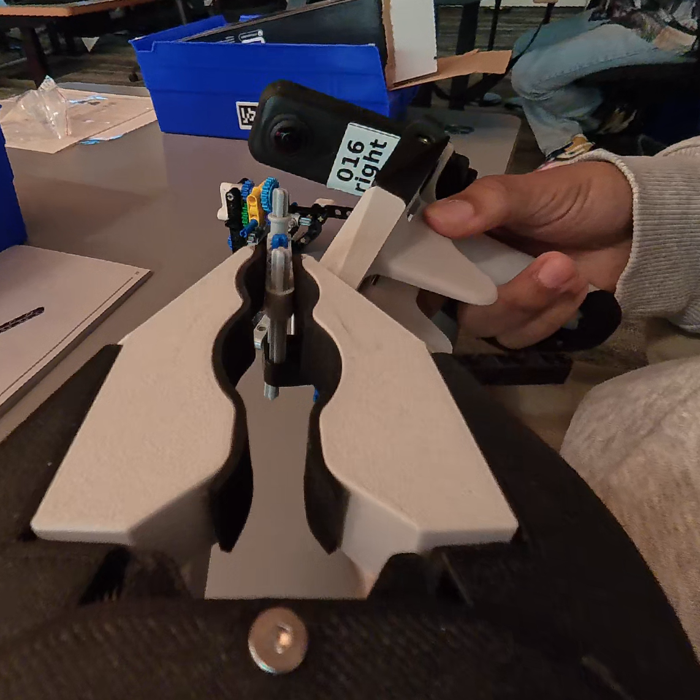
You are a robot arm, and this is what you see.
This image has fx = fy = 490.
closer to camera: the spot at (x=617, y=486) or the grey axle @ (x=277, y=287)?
the grey axle @ (x=277, y=287)

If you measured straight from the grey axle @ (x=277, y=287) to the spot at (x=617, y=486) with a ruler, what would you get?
12.1 centimeters

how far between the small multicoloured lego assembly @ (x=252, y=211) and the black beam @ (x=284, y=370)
19.7 centimeters

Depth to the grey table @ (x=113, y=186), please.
43.9 centimeters

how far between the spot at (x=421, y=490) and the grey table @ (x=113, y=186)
47.3 centimeters

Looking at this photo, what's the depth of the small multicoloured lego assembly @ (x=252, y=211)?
30.8 centimeters

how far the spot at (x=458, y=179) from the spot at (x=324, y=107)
8.4 centimeters

